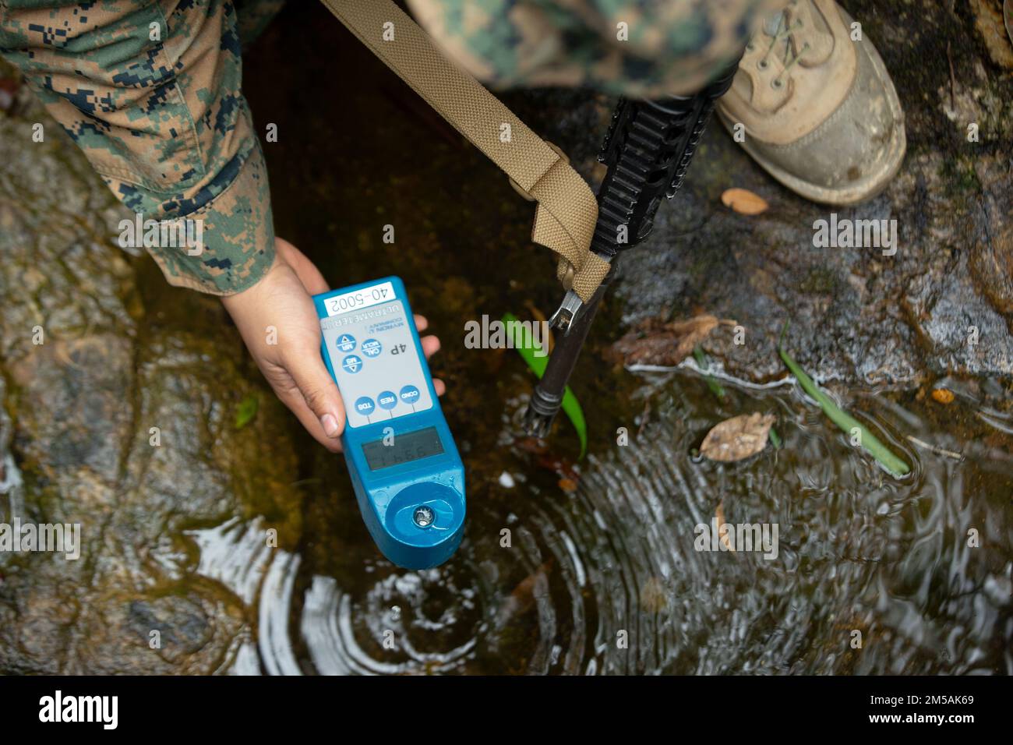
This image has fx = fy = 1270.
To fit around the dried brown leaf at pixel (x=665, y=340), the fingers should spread 0.034 meters.
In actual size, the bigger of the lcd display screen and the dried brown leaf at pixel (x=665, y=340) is the dried brown leaf.
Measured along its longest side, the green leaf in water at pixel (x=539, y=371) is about 0.129 meters.
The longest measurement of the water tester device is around 0.201 meters.
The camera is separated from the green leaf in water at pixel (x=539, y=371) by 1.016 meters.
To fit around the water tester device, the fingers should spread 0.071 meters.
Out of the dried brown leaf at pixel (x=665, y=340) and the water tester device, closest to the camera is the water tester device.
